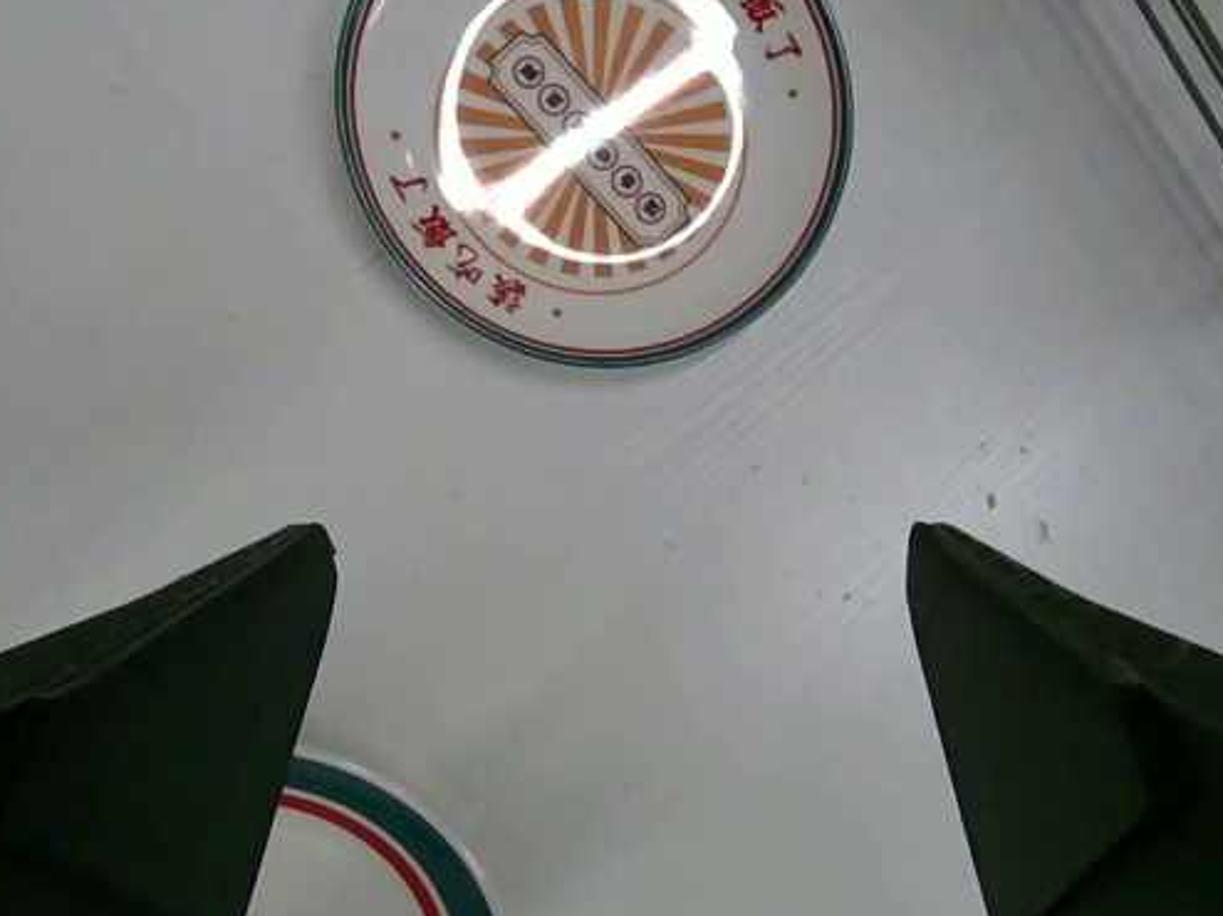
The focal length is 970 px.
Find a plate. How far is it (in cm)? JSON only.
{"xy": [597, 92], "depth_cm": 34.4}
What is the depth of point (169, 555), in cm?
32.9
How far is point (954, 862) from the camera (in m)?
0.390
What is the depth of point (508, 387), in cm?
34.7
